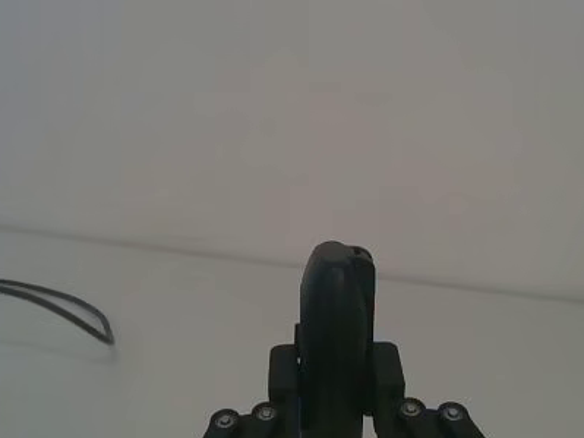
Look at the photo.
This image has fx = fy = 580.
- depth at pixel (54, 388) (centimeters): 39.0
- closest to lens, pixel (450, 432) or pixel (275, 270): pixel (450, 432)
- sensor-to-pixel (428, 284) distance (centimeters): 53.7
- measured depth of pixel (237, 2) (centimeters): 49.8
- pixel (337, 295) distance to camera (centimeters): 15.5
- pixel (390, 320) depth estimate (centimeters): 47.4
